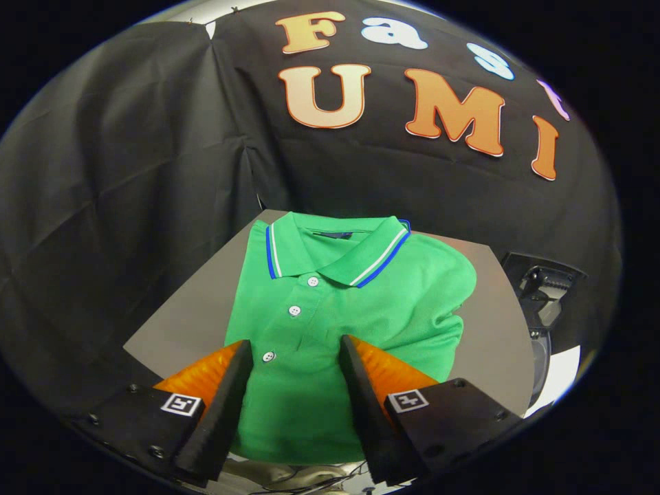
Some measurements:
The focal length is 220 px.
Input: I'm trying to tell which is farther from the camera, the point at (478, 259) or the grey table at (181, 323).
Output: point at (478, 259)
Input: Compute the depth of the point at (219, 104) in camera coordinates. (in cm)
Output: 54.1
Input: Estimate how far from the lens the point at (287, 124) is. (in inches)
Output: 27.4
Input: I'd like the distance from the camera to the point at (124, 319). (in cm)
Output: 41.2
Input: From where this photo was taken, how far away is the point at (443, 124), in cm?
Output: 57.4
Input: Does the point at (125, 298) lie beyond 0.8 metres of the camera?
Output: no
